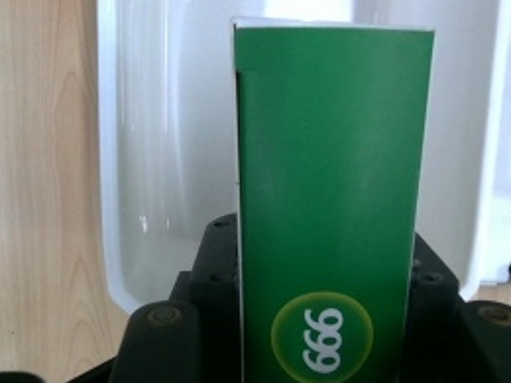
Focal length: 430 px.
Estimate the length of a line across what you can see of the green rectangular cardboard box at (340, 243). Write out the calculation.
True span ≈ 2.8 cm
Edge pixels: (240, 243), (411, 243)
Span in the image = 411 − 240 = 171 px
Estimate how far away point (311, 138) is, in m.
0.07
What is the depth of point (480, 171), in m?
0.20
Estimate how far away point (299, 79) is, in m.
0.06
